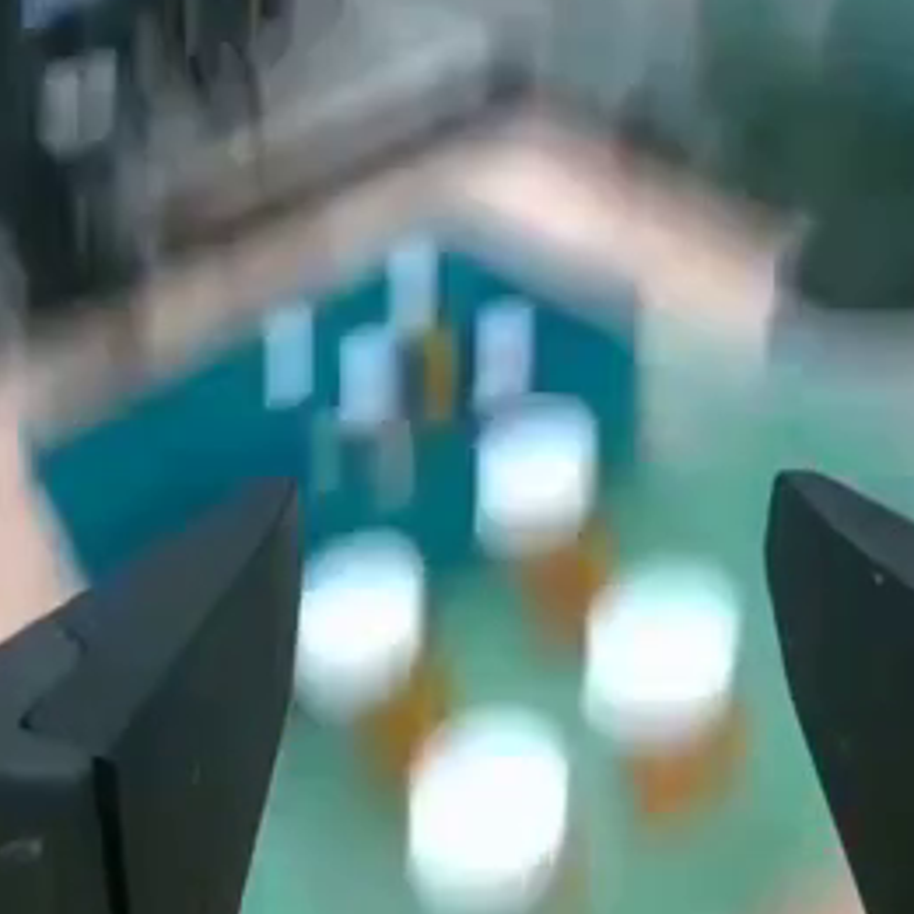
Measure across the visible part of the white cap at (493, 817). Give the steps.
Physical span ≈ 4.5 cm
Edge pixels: (410, 813), (563, 821)
Span in the image = √((563 - 410)² + (821 - 813)²) = 153 px
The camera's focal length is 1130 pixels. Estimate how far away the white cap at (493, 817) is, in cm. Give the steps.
Distance = focal length · physical span / span in the image = 1130 · 4.5 / 153 = 33.2 cm
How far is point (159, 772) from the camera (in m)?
0.068
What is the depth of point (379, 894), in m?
0.373
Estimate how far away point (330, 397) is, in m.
0.618
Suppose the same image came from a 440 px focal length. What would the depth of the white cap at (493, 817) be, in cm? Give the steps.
Distance = focal length · physical span / span in the image = 440 · 4.5 / 153 = 12.9 cm
